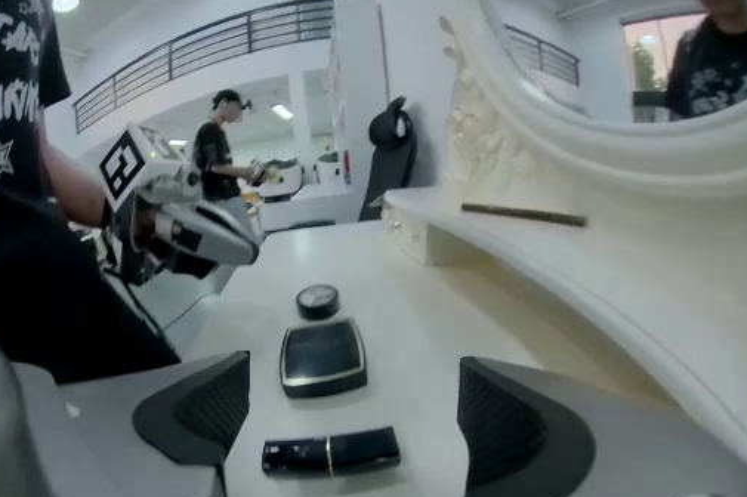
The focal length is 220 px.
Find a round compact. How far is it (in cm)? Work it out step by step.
Location: (317, 301)
Endpoints: (296, 302), (339, 302)
Size in pixels = 339 − 296 = 43 px
Real size ≈ 4.7 cm
Depth = focal length × real size / size in pixels = 220 × 4.7 / 43 = 24.0 cm
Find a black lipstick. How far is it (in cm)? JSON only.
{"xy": [329, 453], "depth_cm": 9.2}
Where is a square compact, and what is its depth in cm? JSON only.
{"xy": [323, 358], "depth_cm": 15.8}
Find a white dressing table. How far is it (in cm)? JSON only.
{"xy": [509, 298], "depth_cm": 22.5}
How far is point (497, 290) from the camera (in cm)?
24.2
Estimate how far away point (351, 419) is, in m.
0.128
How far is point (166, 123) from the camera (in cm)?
257.1
